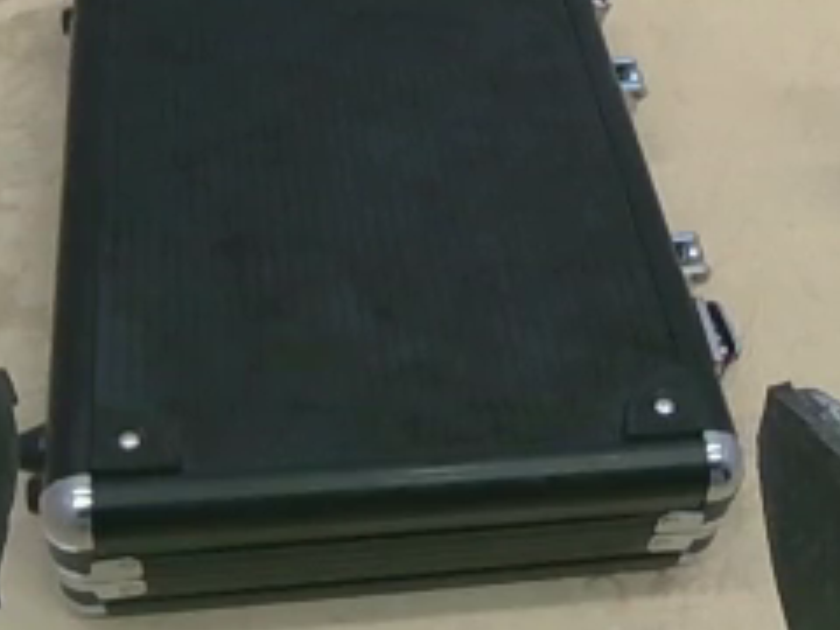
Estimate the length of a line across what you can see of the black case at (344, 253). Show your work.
Physical size: about 19.9 cm
Endpoints: (61, 253), (673, 253)
Size in the image = 673 - 61 = 612 px
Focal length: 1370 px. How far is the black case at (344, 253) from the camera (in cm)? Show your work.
Depth = focal length * physical size / size in the image = 1370 * 19.9 / 612 = 44.5 cm
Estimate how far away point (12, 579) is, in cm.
41.9
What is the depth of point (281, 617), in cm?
41.9
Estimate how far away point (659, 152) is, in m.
0.580
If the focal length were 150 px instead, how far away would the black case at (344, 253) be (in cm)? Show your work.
Depth = focal length * physical size / size in the image = 150 * 19.9 / 612 = 4.9 cm
